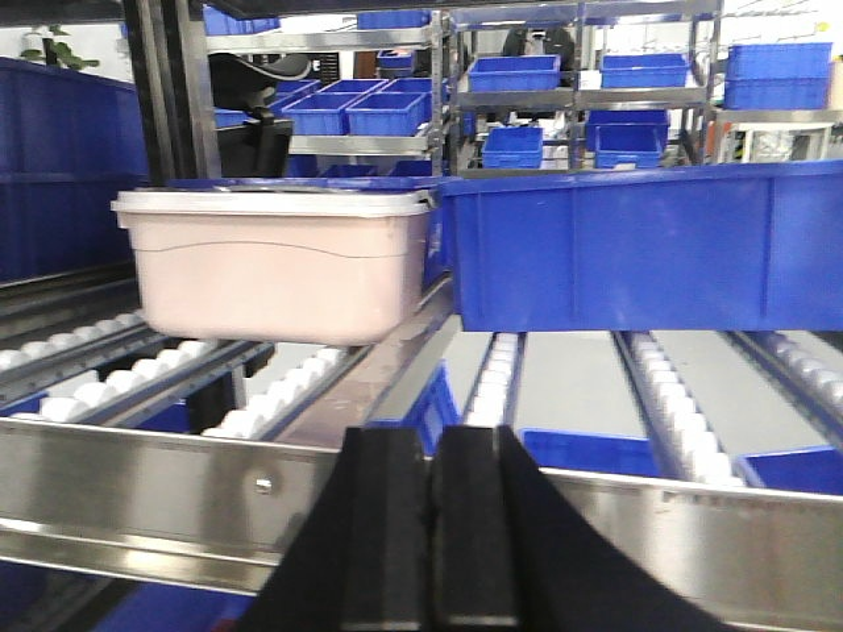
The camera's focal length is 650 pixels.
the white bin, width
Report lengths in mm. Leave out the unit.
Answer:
154
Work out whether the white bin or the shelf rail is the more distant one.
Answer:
white bin
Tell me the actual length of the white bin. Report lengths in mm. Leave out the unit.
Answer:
295
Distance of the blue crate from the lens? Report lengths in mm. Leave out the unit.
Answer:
668
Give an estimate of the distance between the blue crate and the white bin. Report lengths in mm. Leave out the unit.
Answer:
371
